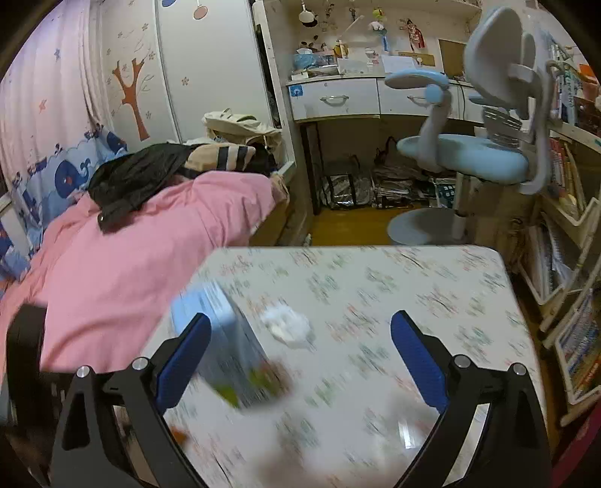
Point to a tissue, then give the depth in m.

<286, 322>, 0.256 meters

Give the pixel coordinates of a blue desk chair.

<469, 157>

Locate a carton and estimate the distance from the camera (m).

<225, 345>, 0.143 meters

